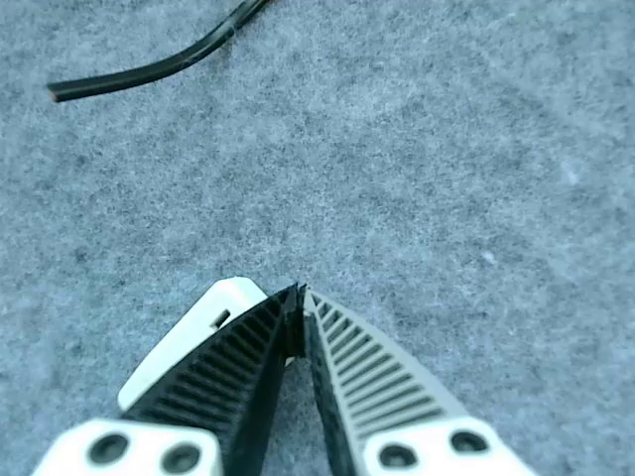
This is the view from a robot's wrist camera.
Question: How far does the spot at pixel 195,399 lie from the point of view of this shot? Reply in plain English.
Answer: The spot at pixel 195,399 sits 8.7 centimetres from the camera.

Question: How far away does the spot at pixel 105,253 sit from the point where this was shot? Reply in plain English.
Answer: The spot at pixel 105,253 sits 14.4 centimetres from the camera.

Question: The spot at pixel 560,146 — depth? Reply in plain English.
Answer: The distance between the lens and the spot at pixel 560,146 is 12.5 centimetres.

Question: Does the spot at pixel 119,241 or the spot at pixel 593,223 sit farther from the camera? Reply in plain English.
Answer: Of the two, the spot at pixel 119,241 and the spot at pixel 593,223, the farther is the spot at pixel 119,241.

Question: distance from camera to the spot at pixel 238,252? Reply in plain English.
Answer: The distance from the camera to the spot at pixel 238,252 comes out to 13.7 centimetres.

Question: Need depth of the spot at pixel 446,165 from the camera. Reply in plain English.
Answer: Relative to the camera, the spot at pixel 446,165 sits at a depth of 12.9 centimetres.

